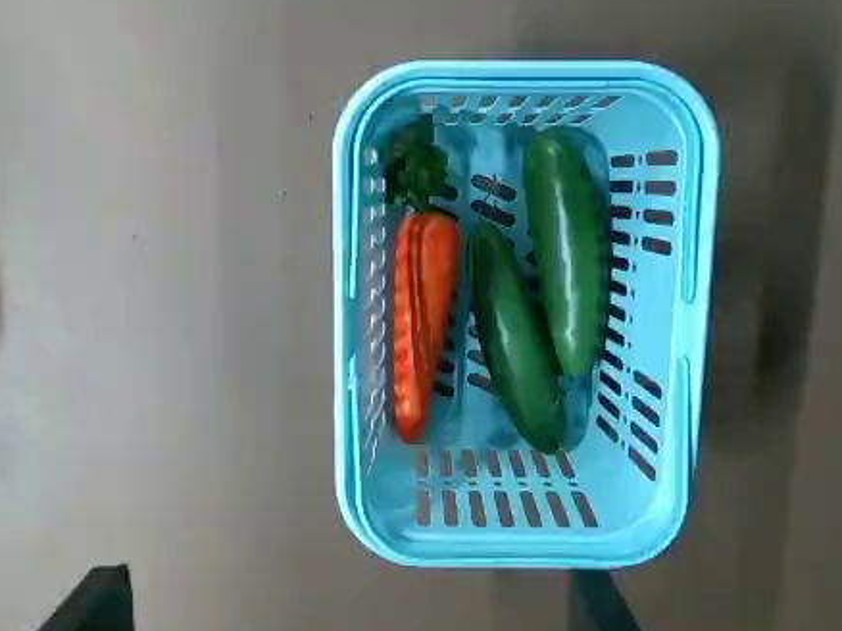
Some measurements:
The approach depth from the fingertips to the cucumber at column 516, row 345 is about 336 millimetres.
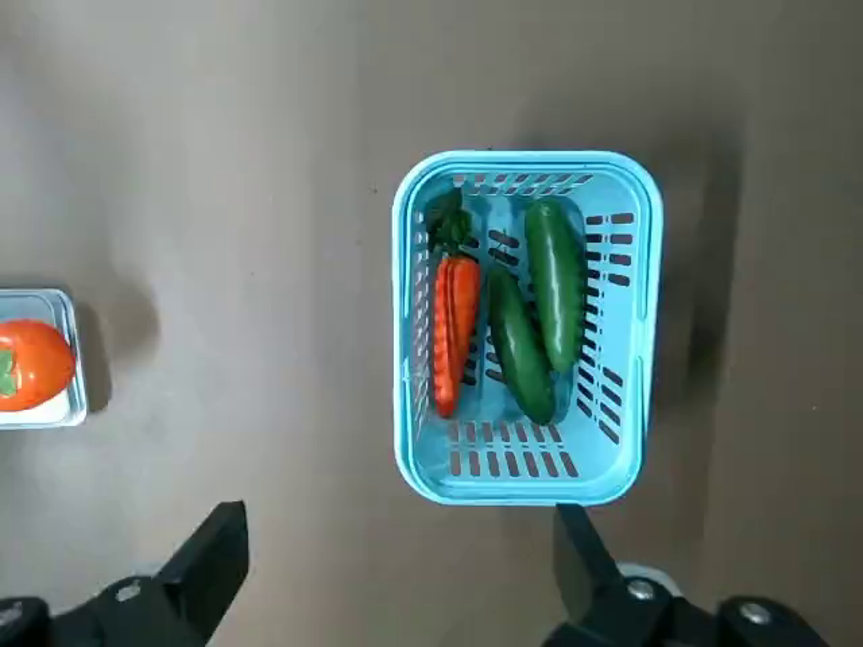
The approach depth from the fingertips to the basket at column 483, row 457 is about 312 millimetres.
